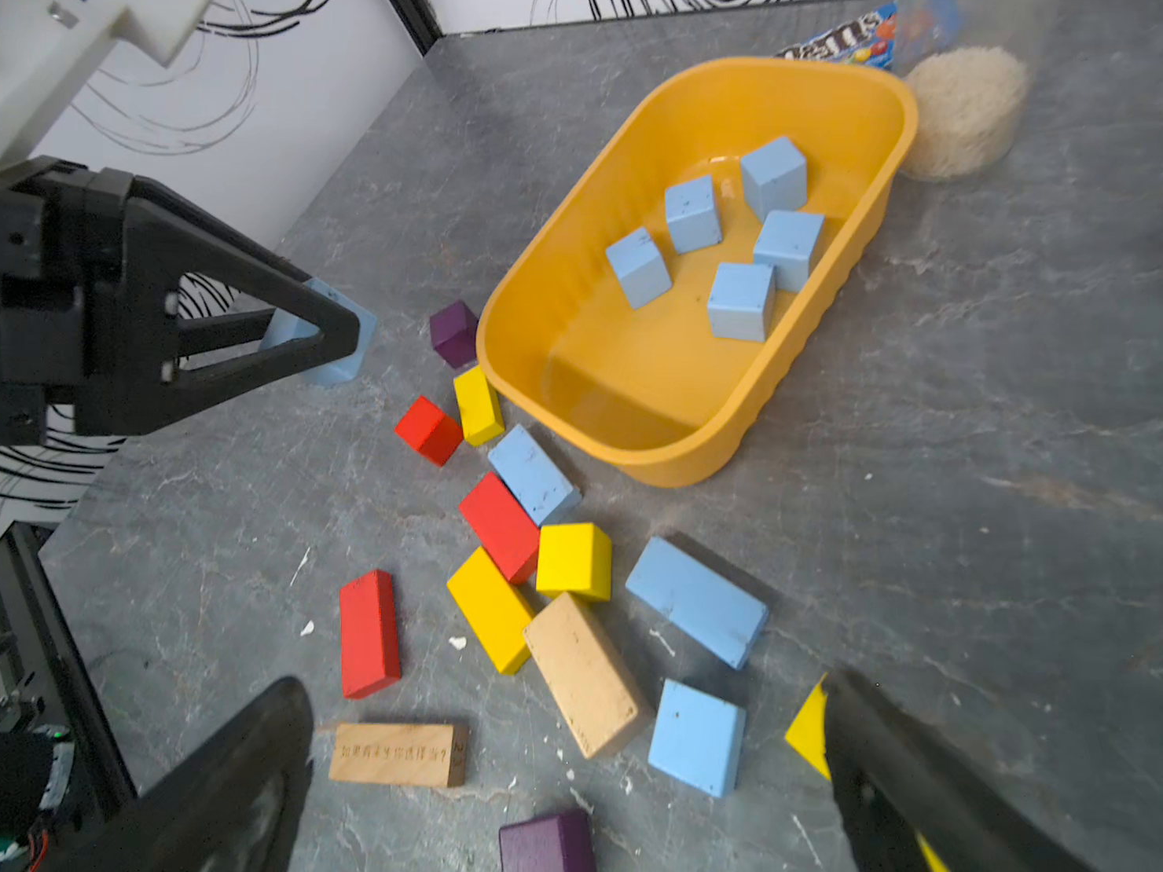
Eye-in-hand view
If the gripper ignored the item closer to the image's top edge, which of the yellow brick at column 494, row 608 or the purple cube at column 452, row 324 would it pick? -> the yellow brick
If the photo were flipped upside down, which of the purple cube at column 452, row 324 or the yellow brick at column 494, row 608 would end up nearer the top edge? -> the yellow brick
